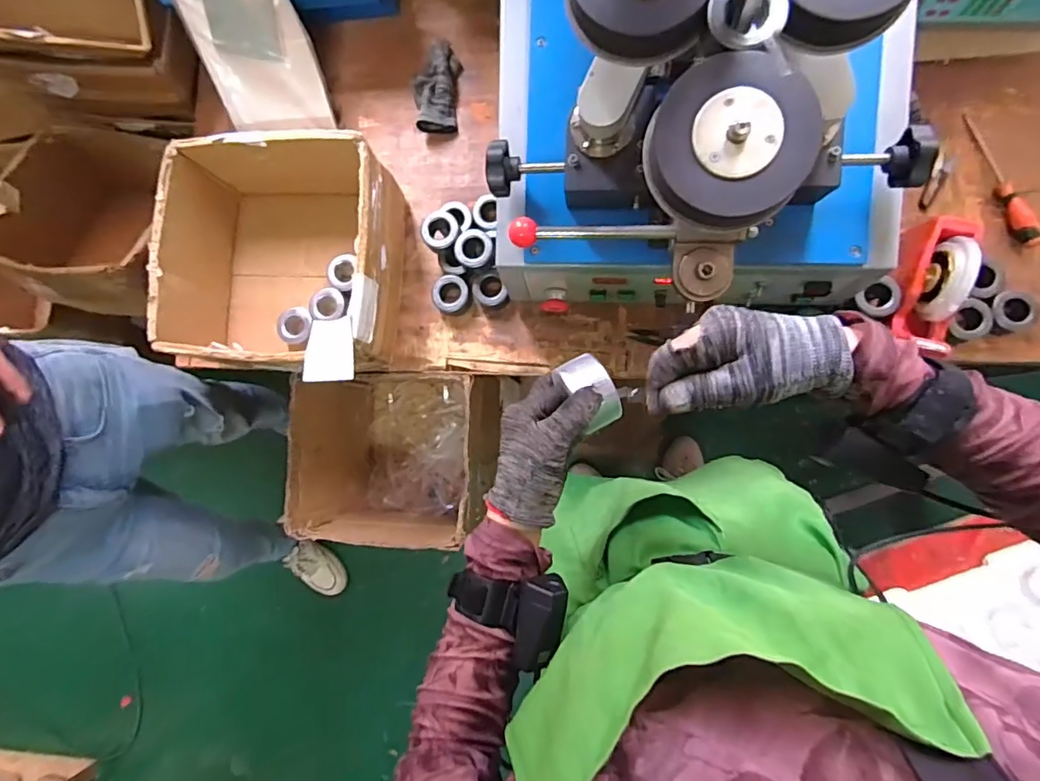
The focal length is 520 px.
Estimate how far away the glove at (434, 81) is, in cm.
90.2
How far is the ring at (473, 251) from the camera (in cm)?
84.1
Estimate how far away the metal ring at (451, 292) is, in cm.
87.0
